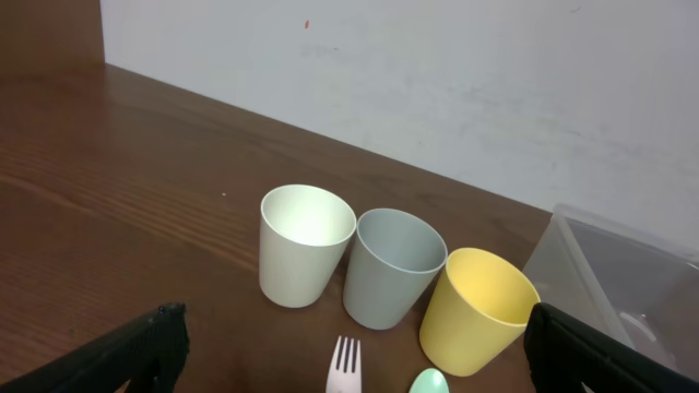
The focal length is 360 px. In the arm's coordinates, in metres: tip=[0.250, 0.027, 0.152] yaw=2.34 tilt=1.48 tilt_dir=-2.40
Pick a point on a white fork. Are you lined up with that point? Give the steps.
White fork: at (344, 369)
Where the gripper would land if lowered vertically: below the picture
Gap right in the picture ≈ 0.043 m
Gap up in the picture ≈ 0.096 m
Picture right, in the arm's axes = (cos(yaw), sin(yaw)) = (cos(2.34), sin(2.34)) = (-0.696, 0.718)
Picture up, in the arm's axes = (-sin(yaw), cos(yaw)) = (-0.718, -0.696)
Move = gap right · picture right + gap up · picture up = 0.043 · (-0.696, 0.718) + 0.096 · (-0.718, -0.696) = (-0.099, -0.036) m
Goal = tip + move = (0.250, 0.027) + (-0.099, -0.036) = (0.151, -0.009) m
Length of the move = √((-0.099)² + (-0.036)²) = 0.105 m
Lined up (within 0.02 m)? 0.105 ≥ 0.02, so no
